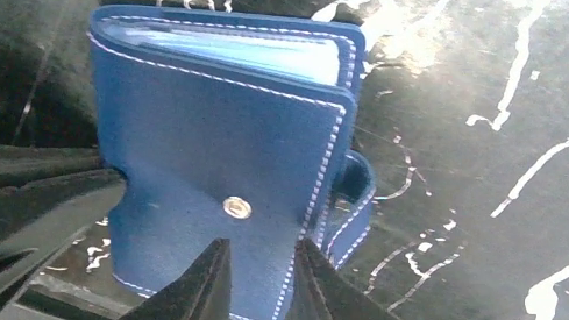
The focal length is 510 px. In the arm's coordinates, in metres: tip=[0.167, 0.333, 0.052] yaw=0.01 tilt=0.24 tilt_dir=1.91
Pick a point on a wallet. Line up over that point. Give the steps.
Wallet: at (227, 87)
Spot straight below the gripper: (264, 212)
Error right in the image ≈ -0.010 m
Error up in the image ≈ 0.043 m
Image right, in the arm's axes = (cos(yaw), sin(yaw)) = (cos(0.01), sin(0.01)) = (1.000, 0.010)
Image up, in the arm's axes = (-sin(yaw), cos(yaw)) = (-0.010, 1.000)
Move = error right × image right + error up × image up = -0.010 × (1.000, 0.010) + 0.043 × (-0.010, 1.000) = (-0.010, 0.043) m
Goal = tip + move = (0.167, 0.333) + (-0.010, 0.043) = (0.157, 0.376) m
Length of the move = √((-0.010)² + 0.043²) = 0.044 m
Already lined up (within 0.02 m)? 0.044 ≥ 0.02, so no
